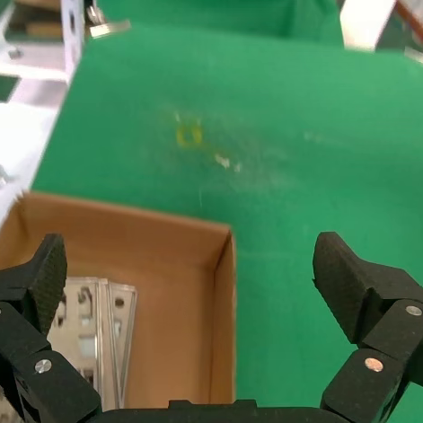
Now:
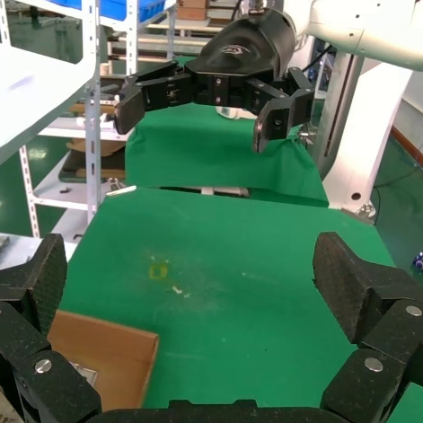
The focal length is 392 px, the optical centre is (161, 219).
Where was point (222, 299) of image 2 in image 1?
[288, 171]
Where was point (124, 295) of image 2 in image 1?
[149, 170]
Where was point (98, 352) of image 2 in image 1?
[130, 258]
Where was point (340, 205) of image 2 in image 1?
hidden
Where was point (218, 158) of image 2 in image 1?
out of view
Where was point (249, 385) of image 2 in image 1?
hidden
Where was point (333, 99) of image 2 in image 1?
out of view
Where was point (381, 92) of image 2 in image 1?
out of view
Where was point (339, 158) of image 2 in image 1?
[346, 9]
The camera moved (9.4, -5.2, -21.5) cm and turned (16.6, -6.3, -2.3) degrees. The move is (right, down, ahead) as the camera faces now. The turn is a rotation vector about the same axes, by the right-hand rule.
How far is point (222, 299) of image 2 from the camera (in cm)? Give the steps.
Same point in image 1: (288, 171)
Lens distortion: small
With the camera's turn undone = (288, 171) rotated by (-16.6, 6.3, 2.3) degrees = (339, 292)
Shift in x = 339 − 222 = 117 px
Pixels from centre = 339 − 161 = 178 px
Depth = (focal length × move right − pixels from centre × move ahead) / shift = (392 × 9.4 − 178 × (-21.5)) / 117 = (3684.8 − (-3827)) / 117 = 7511.8 / 117 = 64.2 cm
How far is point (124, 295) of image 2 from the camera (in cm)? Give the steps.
Same point in image 1: (149, 170)
Lens distortion: small
With the camera's turn undone = (149, 170) rotated by (-16.6, 6.3, 2.3) degrees = (192, 285)
Shift in x = 192 − 124 = 68 px
Pixels from centre = 192 − 161 = 31 px
Depth = (focal length × move right − pixels from centre × move ahead) / shift = (392 × 9.4 − 31 × (-21.5)) / 68 = (3684.8 − (-666.5)) / 68 = 4351.3 / 68 = 64.0 cm
